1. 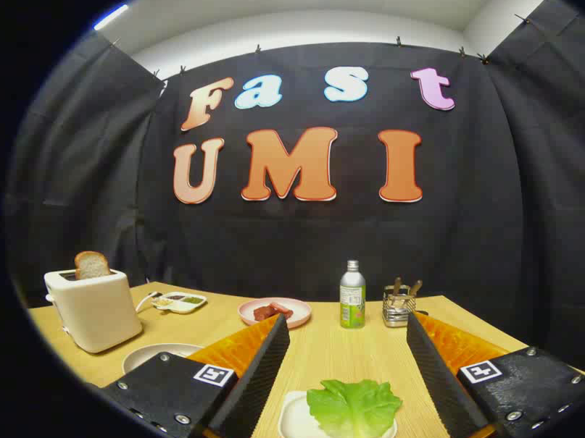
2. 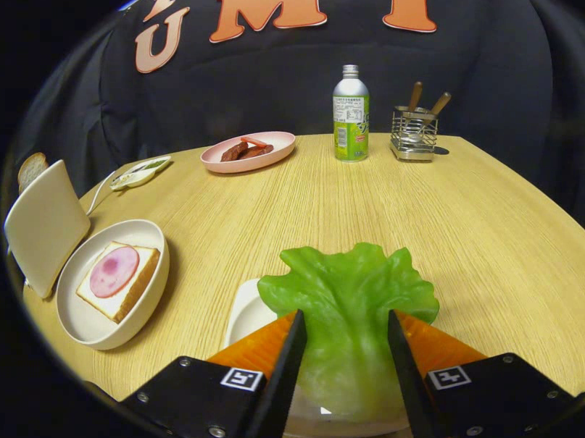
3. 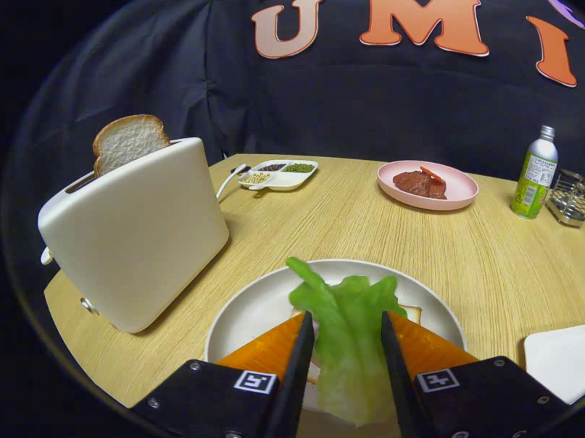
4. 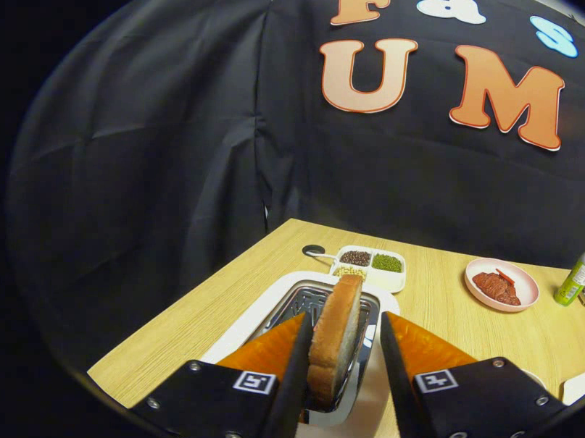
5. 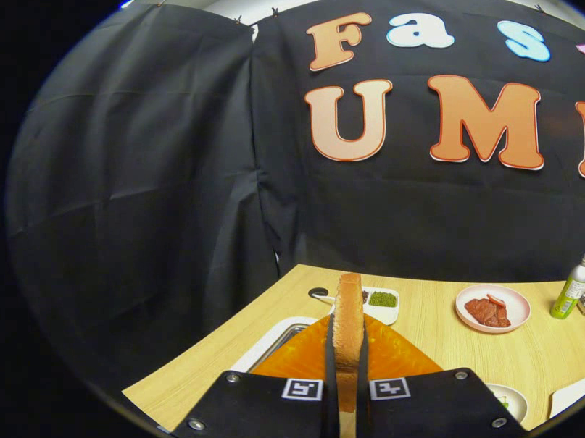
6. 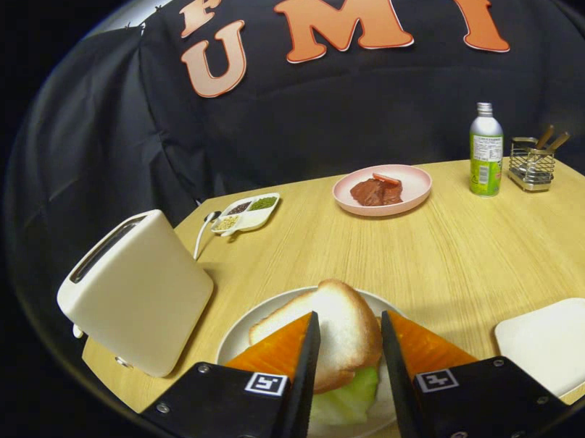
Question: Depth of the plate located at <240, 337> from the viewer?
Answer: 22.2 cm

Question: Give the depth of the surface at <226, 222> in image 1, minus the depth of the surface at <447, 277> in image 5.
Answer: 30.8 cm

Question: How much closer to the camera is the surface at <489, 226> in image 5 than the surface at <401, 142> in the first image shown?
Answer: 23.5 cm

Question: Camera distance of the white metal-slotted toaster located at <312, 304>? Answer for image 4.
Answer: 19.9 cm

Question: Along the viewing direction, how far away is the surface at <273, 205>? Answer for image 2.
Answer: 32.0 cm

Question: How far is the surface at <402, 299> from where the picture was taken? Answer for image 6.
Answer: 23.6 cm

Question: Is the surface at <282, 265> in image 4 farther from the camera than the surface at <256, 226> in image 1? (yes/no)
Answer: no

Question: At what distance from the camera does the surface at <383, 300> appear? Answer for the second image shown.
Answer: 13.9 cm

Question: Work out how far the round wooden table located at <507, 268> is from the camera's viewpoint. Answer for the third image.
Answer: 20.3 cm

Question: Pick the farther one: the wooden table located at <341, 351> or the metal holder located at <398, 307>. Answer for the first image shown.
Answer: the metal holder

